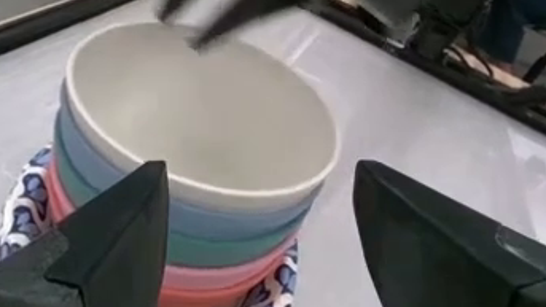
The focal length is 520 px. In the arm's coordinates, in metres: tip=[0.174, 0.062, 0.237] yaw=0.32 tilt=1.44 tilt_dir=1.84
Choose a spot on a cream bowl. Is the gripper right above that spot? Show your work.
Cream bowl: pixel (196, 118)
Spot straight below the gripper: below the image
Gap right in the image ≈ 0.010 m
Gap up in the image ≈ 0.179 m
Image right, in the arm's axes = (cos(yaw), sin(yaw)) = (cos(0.32), sin(0.32)) = (0.949, 0.315)
Image up, in the arm's axes = (-sin(yaw), cos(yaw)) = (-0.315, 0.949)
Move = gap right · image right + gap up · image up = 0.010 · (0.949, 0.315) + 0.179 · (-0.315, 0.949) = (-0.047, 0.173) m
Target = tip + move = (0.174, 0.062) + (-0.047, 0.173) = (0.127, 0.235) m
Distance to move = √((-0.047)² + 0.173²) = 0.179 m
Lined up (within 0.02 m)? 0.179 ≥ 0.02, so no
